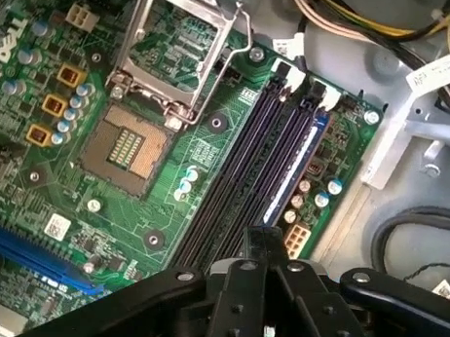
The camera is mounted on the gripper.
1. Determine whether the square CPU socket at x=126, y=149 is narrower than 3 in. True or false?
true
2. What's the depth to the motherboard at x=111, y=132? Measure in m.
0.211 m
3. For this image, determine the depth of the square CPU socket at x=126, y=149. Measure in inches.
8.4 in
